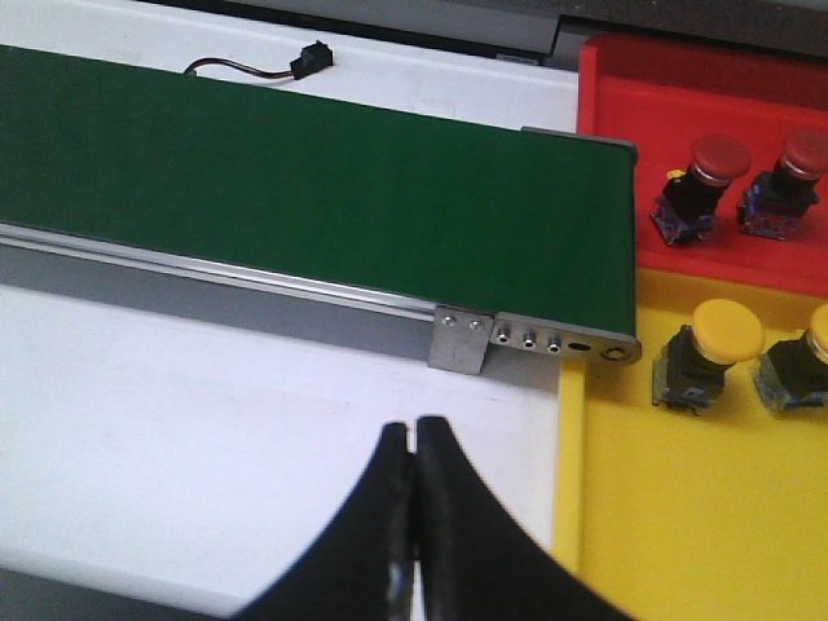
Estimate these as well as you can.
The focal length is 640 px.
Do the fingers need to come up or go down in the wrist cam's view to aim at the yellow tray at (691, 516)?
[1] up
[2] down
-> [2]
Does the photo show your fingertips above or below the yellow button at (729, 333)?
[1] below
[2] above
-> [1]
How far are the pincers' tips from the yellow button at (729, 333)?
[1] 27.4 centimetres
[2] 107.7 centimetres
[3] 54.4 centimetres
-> [1]
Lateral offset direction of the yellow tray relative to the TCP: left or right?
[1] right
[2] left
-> [1]
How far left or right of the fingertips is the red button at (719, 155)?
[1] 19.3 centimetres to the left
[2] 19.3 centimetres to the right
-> [2]
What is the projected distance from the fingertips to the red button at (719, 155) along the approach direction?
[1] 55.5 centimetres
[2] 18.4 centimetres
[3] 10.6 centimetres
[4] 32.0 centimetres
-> [4]
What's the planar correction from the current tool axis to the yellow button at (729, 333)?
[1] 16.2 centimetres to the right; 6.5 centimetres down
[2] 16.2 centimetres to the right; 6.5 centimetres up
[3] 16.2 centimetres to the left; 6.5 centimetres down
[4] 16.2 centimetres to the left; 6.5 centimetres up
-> [1]
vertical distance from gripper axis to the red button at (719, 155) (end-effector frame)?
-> 1.0 centimetres up
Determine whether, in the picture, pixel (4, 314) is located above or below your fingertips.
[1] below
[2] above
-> [2]
